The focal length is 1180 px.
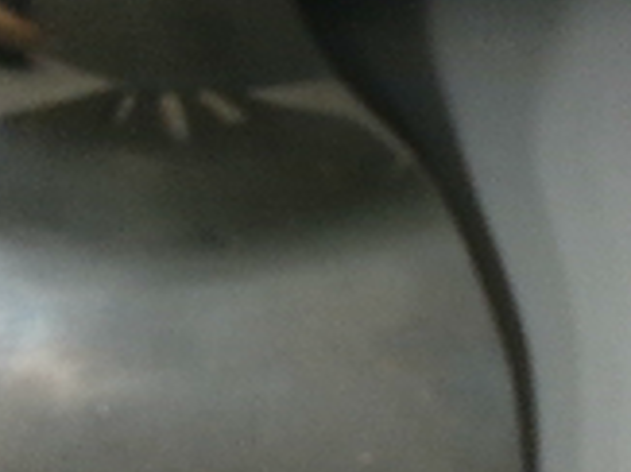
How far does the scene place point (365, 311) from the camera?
7.3 centimetres

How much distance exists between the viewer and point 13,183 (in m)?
0.072

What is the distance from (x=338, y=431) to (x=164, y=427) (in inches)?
0.44

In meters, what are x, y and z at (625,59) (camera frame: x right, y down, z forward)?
(0.020, -0.011, 0.075)

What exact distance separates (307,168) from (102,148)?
1.2cm

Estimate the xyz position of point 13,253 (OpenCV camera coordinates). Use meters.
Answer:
(-0.019, 0.001, 0.074)

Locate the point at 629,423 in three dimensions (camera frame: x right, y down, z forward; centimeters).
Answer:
(2.2, 1.3, 8.1)

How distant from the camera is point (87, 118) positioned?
0.070m

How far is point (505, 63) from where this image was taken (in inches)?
2.96

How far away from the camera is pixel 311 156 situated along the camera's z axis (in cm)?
7.0

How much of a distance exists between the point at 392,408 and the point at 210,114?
0.022 metres

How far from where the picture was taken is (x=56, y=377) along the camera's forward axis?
7.6 centimetres

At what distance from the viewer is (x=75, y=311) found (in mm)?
75

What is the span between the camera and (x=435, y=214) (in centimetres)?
7.2

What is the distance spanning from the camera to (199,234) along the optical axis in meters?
0.072
